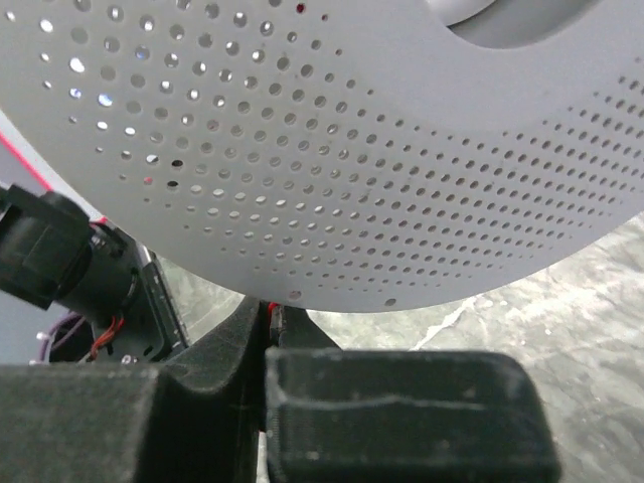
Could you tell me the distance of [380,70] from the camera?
78 mm

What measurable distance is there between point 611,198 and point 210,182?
4.02 inches

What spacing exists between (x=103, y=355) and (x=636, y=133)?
419 mm

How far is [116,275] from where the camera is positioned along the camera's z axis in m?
0.404

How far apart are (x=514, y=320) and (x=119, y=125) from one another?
0.843 feet

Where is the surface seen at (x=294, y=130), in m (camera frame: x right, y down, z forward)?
(-0.005, -0.020, 0.080)

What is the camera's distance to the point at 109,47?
2.53 inches

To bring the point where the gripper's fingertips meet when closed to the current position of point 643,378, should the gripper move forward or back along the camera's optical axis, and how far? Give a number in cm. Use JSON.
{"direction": "forward", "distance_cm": 8.1}

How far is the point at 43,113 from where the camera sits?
0.218 feet

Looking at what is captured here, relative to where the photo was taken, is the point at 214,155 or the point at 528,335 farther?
the point at 528,335

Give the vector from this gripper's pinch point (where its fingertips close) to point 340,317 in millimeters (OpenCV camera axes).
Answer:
(29, 37, 172)

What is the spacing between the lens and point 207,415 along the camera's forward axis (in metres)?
0.045

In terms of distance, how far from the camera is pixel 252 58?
71 mm

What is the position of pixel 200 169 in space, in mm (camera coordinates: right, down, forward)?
(-23, -14, 81)

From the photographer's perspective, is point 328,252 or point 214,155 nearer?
point 214,155

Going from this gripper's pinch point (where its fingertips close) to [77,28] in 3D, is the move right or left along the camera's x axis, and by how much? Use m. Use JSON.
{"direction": "left", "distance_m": 0.020}

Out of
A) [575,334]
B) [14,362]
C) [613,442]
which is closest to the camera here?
[613,442]

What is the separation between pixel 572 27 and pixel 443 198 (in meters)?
0.040

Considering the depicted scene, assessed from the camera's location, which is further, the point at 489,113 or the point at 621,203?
the point at 621,203

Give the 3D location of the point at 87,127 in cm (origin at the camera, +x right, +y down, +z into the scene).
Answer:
(-3.9, -1.9, 7.0)

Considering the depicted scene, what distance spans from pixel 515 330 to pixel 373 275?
19.2cm

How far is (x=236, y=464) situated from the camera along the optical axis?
2.42 inches

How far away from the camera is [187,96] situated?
0.072 meters

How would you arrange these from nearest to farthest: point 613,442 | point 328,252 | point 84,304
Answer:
point 328,252
point 613,442
point 84,304

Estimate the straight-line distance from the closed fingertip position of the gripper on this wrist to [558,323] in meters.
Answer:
0.189

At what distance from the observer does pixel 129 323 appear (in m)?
0.399
